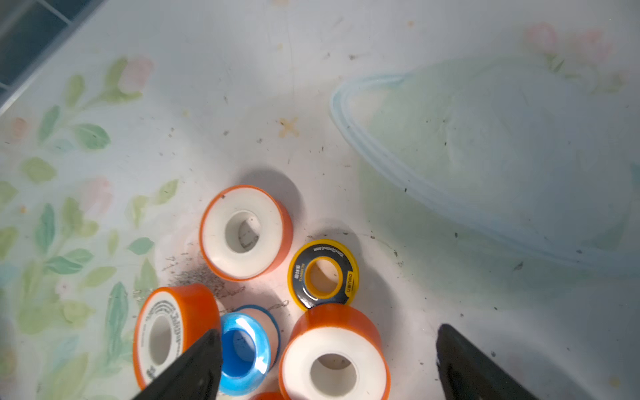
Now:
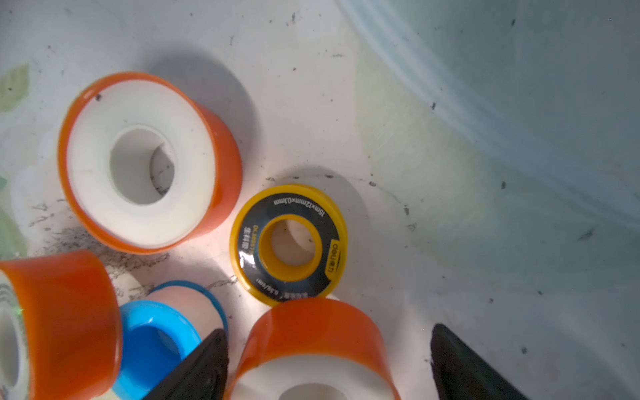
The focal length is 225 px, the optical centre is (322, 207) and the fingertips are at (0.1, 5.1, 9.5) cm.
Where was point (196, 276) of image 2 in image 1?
[261, 301]
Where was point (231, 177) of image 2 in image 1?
[288, 236]
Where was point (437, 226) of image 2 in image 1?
[417, 263]
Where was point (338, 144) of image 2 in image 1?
[350, 214]
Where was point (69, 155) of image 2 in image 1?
[204, 227]
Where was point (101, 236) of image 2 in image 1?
[216, 271]
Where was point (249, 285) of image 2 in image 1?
[297, 301]
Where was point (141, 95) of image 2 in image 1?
[246, 195]
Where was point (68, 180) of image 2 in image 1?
[202, 240]
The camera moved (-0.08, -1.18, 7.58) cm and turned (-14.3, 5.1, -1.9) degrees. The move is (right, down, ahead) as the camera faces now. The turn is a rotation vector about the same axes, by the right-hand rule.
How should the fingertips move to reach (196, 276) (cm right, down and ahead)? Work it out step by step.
In image 1: (261, 301)
Lens distortion: small
With the camera's turn undone = (261, 301) rotated by (14.3, -5.1, 1.9) degrees = (242, 240)
Disparity in x = 242 − 196 = 46 px
Pixels from centre = 242 − 322 = -80 px
Depth = (focal length × move right − pixels from centre × move ahead) / disparity = (225 × (-0.08) − (-80) × 7.58) / 46 = (-18 − (-606.4)) / 46 = 588.4 / 46 = 12.8 cm
Right of the camera ≈ -7.2 cm
Down from the camera ≈ 3.7 cm
Offset = (right, down, depth) − fingertips = (-7.2, 3.7, 12.8) − (0.1, 5.1, 9.5) = (-7.3, -1.4, 3.3) cm
Between the fingers? no
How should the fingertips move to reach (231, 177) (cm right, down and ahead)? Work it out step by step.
In image 1: (288, 236)
Lens distortion: small
With the camera's turn undone = (288, 236) rotated by (14.3, -5.1, 1.9) degrees = (267, 178)
Disparity in x = 267 − 231 = 36 px
Pixels from centre = 267 − 322 = -55 px
Depth = (focal length × move right − pixels from centre × move ahead) / disparity = (225 × (-0.08) − (-55) × 7.58) / 36 = (-18 − (-416.9)) / 36 = 398.9 / 36 = 11.1 cm
Right of the camera = (x − centre x) × depth / focal length = (231 − 322) × 11.1 / 225 = -4.5 cm
Down from the camera = (y − centre y) × depth / focal length = (177 − 207) × 11.1 / 225 = -1.5 cm
Offset = (right, down, depth) − fingertips = (-4.5, -1.5, 11.1) − (0.1, 5.1, 9.5) = (-4.6, -6.6, 1.6) cm
Between the fingers? no
